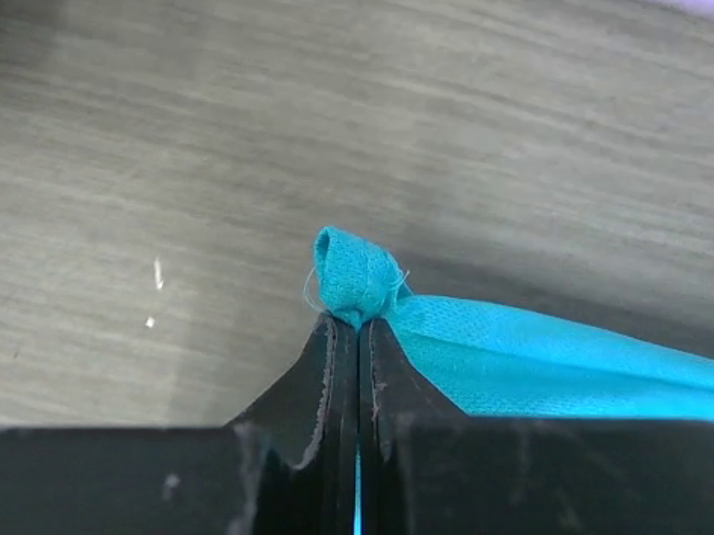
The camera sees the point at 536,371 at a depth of 202 mm.
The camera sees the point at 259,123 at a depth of 207 mm.
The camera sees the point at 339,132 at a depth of 208 mm.
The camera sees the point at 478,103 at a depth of 208 mm.
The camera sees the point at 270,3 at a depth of 201 mm.
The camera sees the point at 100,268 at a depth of 212 mm.
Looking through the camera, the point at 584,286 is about 218 mm away.
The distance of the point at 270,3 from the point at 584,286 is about 151 mm.
